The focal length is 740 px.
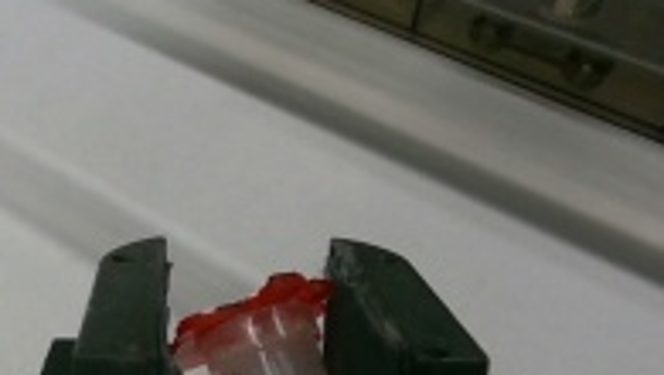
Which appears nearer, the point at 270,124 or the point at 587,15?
the point at 587,15

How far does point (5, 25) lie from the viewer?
8.60 inches

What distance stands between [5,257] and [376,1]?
0.427 ft

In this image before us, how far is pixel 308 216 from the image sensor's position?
180 mm

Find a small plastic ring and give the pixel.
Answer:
(267, 359)

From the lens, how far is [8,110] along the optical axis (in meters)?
0.194

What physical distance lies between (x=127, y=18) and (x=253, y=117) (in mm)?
59

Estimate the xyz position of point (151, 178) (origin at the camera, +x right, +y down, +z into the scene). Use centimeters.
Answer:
(-4.5, -0.2, 18.3)

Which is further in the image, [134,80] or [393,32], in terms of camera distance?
[393,32]

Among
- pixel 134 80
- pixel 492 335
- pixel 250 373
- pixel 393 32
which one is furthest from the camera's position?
pixel 393 32

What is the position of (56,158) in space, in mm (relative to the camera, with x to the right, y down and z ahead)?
(-71, -8, 184)

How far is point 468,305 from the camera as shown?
6.63 inches

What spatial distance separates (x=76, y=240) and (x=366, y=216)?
6.9 cm

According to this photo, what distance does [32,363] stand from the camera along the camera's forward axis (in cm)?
14.4

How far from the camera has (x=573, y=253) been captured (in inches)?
7.16

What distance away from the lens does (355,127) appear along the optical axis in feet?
0.665

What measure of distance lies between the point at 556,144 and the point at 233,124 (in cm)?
8.3

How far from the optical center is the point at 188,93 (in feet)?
0.674
